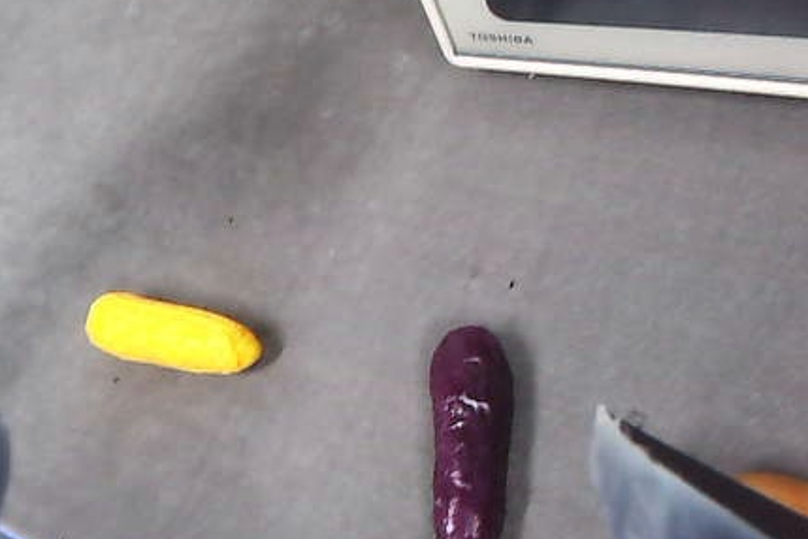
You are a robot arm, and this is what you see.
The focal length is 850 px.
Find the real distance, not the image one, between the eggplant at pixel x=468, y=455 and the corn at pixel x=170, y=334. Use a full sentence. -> Between the eggplant and the corn, the distance is 20.7 centimeters.
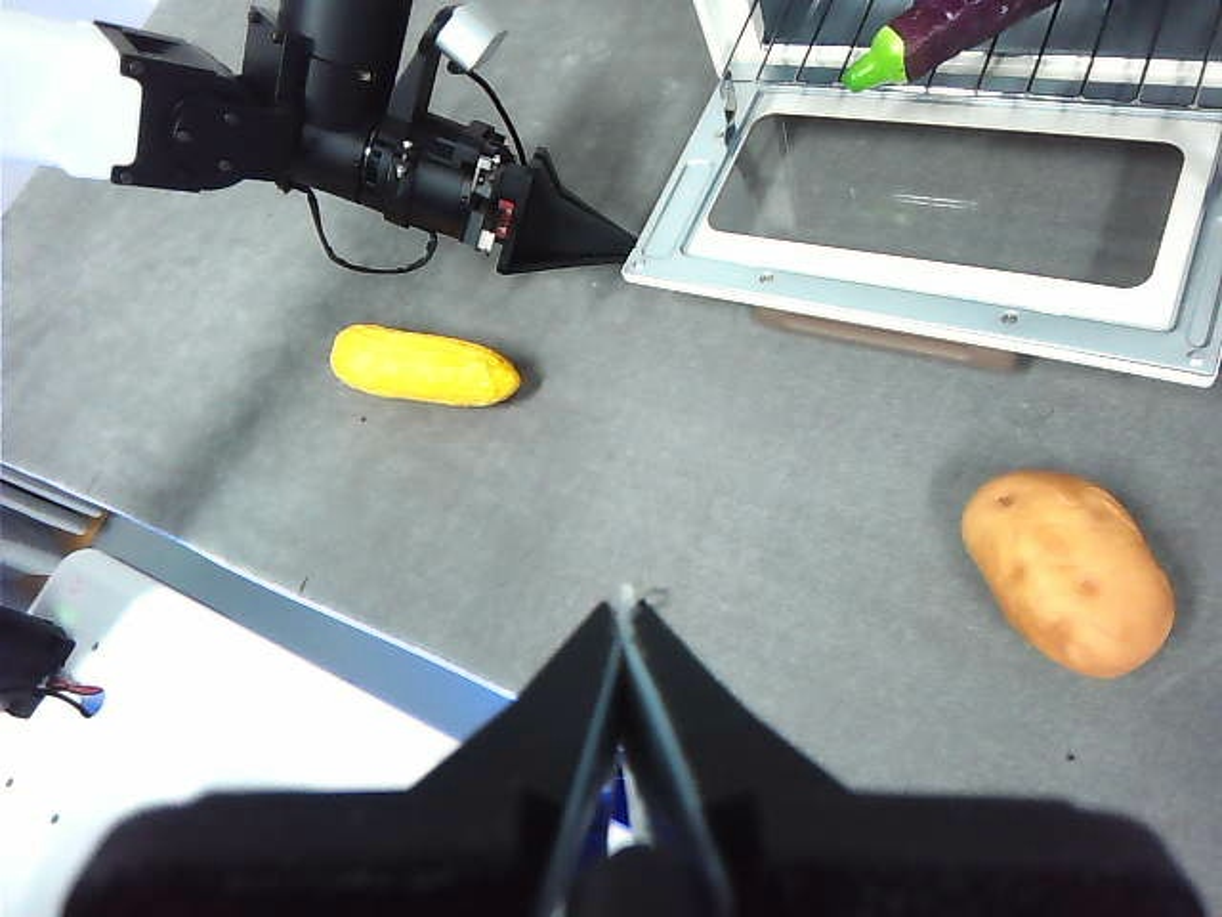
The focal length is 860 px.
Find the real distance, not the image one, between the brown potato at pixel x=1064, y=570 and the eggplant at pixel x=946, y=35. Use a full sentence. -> Between the brown potato and the eggplant, the distance is 25.7 centimeters.
